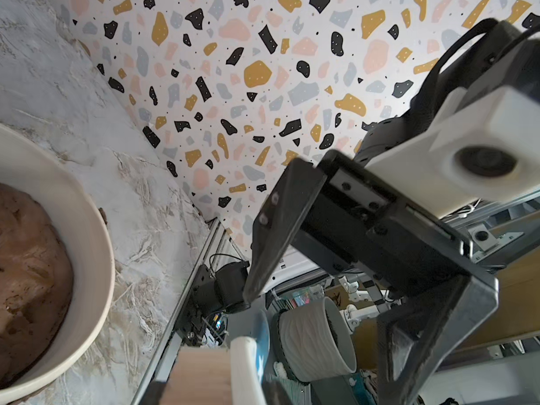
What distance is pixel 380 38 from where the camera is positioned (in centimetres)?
71.7

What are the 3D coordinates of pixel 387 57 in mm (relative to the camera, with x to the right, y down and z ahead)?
(243, -292, 730)

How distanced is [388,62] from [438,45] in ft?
0.307

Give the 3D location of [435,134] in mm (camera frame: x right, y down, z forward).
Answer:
(75, -29, 159)

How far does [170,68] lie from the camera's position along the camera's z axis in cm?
72.9

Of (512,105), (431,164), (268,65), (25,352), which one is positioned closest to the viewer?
(512,105)

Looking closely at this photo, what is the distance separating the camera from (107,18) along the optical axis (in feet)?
2.255

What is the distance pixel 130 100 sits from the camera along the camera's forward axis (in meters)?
0.754

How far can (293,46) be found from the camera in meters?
0.719

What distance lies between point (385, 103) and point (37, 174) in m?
0.725

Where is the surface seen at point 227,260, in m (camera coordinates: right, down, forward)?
(-0.122, 0.153, 0.801)

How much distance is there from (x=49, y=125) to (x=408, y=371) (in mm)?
581

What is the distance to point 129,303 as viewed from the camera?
0.450m

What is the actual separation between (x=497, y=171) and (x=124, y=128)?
690 millimetres

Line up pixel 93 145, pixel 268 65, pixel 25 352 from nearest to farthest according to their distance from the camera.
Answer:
pixel 25 352 → pixel 93 145 → pixel 268 65

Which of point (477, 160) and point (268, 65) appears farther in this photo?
point (268, 65)

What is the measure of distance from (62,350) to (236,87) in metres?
0.661

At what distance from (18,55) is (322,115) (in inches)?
25.02

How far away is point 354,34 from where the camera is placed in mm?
714

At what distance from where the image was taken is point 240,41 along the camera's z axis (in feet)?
2.339

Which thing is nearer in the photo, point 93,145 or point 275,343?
point 93,145

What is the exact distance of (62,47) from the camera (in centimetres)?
58.3

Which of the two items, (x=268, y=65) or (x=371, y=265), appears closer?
(x=371, y=265)
